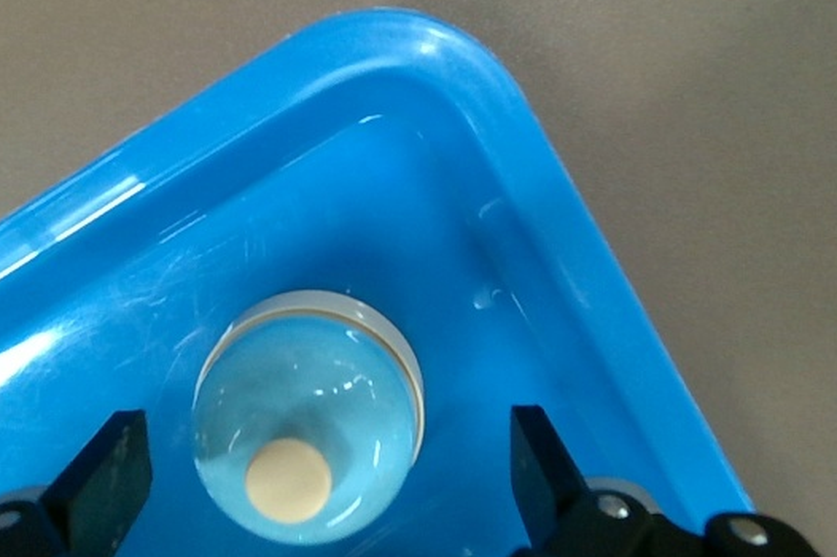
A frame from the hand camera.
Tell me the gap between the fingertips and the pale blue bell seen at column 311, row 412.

2.2 centimetres

